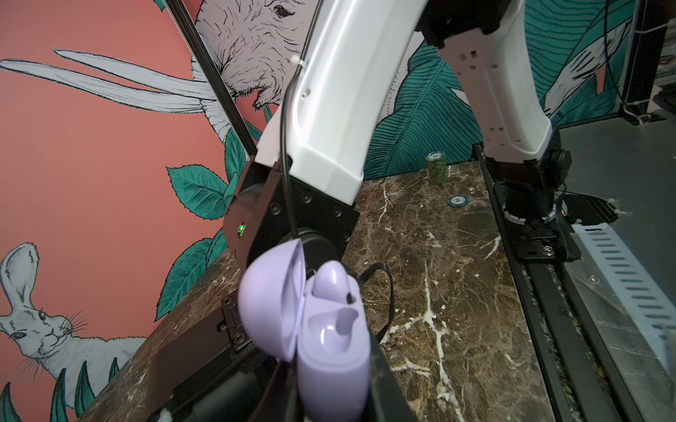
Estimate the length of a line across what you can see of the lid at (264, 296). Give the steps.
Real size: about 1.9 cm
Endpoints: (237, 293), (303, 301)
Apparent size = sqrt((303 - 237)^2 + (301 - 293)^2) = 66 px
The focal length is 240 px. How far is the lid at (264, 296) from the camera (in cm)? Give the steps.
Distance = focal length * real size / apparent size = 240 * 1.9 / 66 = 6.9 cm
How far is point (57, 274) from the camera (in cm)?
46.2
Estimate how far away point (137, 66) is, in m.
0.63
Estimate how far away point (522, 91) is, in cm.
25.5
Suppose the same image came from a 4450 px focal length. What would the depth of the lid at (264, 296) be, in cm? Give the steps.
Distance = focal length * real size / apparent size = 4450 * 1.9 / 66 = 128.1 cm
